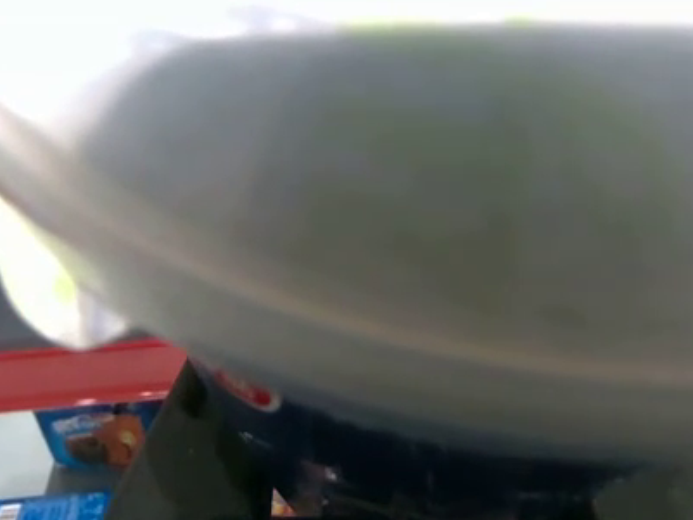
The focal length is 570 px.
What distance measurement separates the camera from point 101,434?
2.225 feet

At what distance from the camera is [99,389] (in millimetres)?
359

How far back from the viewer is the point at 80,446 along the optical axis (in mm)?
706

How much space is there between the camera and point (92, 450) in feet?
2.30
